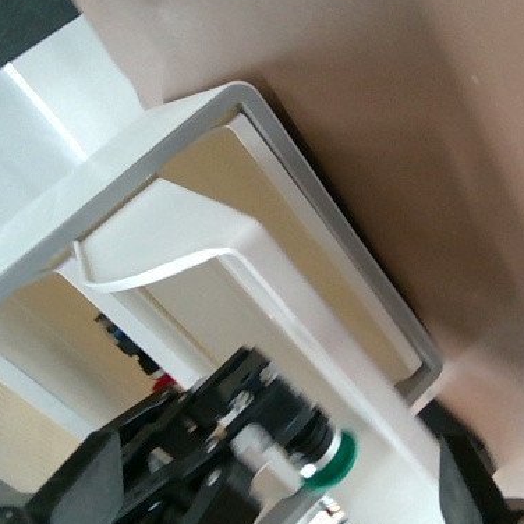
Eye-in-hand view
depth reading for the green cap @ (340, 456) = 21.5 cm
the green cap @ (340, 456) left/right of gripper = Right
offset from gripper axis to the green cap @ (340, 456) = Right 2.1 cm, down 2.1 cm
